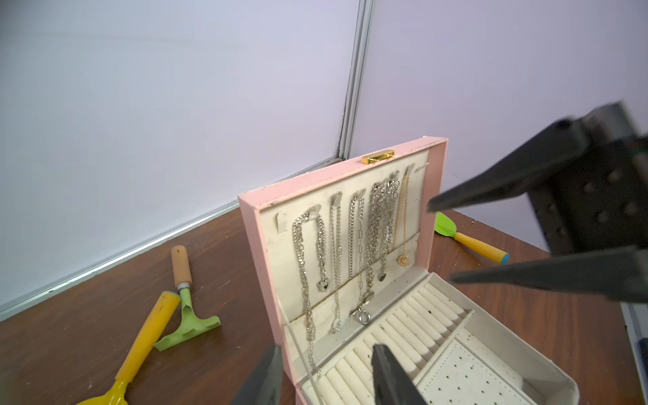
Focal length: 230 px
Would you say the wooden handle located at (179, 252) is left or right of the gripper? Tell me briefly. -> I'm going with left.
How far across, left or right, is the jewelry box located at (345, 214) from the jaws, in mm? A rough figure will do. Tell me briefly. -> Something like 21 mm to the right.
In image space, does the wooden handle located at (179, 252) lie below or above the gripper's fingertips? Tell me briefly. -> The wooden handle located at (179, 252) appears above the gripper's fingertips in the picture.
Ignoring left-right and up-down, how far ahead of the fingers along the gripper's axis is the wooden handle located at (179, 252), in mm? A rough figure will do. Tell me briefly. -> 261 mm from the fingertips.
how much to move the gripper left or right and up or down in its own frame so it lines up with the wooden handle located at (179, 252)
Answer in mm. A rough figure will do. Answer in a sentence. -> The gripper should go 251 mm to the left and 142 mm down.
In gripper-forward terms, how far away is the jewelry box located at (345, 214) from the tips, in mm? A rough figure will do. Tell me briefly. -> Approx. 142 mm.
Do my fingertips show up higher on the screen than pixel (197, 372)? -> Yes.
